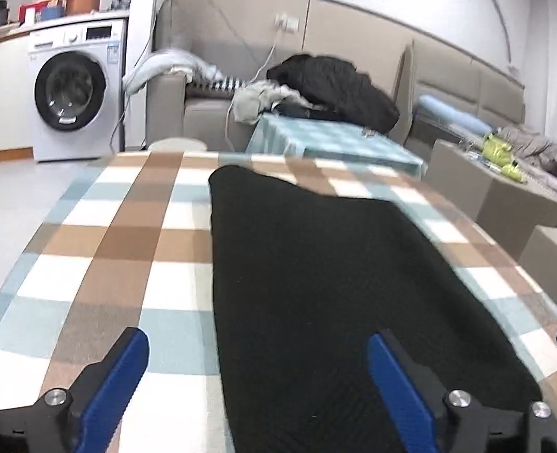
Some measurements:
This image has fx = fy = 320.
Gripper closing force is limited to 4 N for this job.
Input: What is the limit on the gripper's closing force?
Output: The gripper's closing force is limited to 4 N.
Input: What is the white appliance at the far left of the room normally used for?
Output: Washing clothes
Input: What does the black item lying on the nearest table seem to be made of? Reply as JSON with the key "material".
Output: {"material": "fabric"}
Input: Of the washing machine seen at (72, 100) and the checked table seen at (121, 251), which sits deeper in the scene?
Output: the washing machine
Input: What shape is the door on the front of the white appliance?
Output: Round
